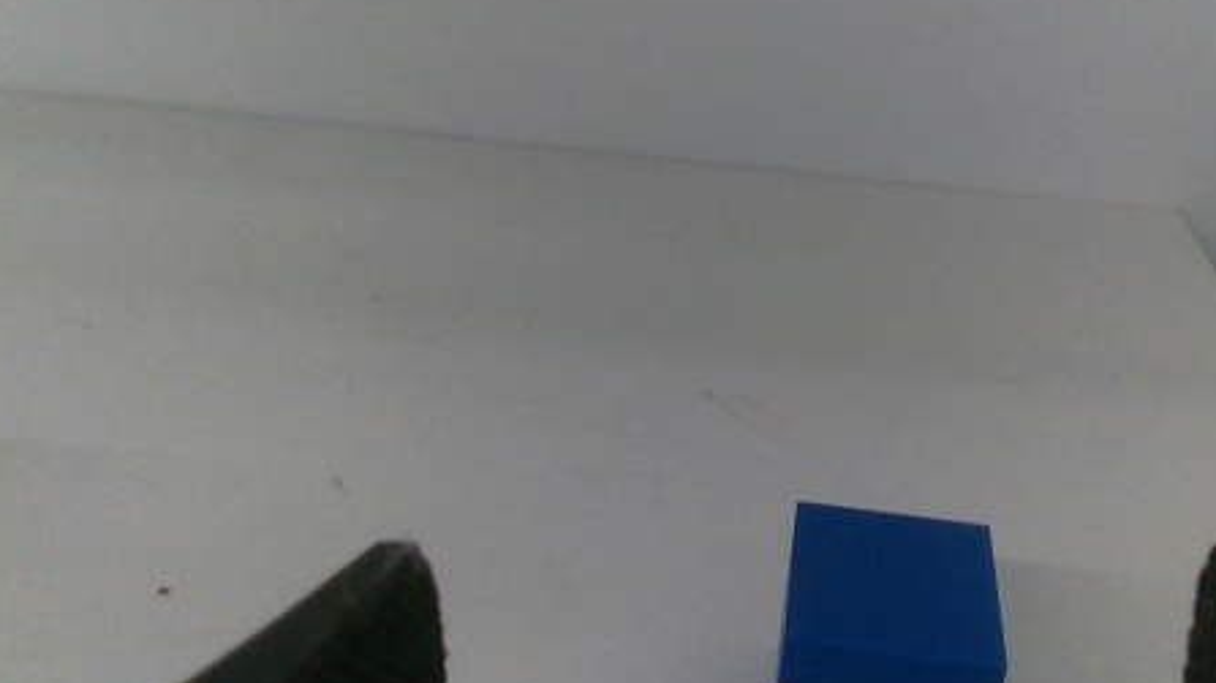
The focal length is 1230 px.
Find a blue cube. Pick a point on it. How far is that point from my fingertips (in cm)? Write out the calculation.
Where the fingertips would meet: at (813, 634), depth ≈ 11.9 cm
Blue cube: at (893, 640), depth ≈ 26.5 cm
Forward = object depth − fingertip depth = 26.5 − 11.9 = 14.6 cm
Right of the fingertips ≈ 2.6 cm
Down from the fingertips ≈ 4.1 cm
Distance = √(forward² + right² + down²) = √(14.6² + 2.6² + 4.1²) = 15.4 cm
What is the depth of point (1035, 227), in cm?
61.7
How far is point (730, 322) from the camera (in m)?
0.498
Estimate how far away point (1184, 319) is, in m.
0.534
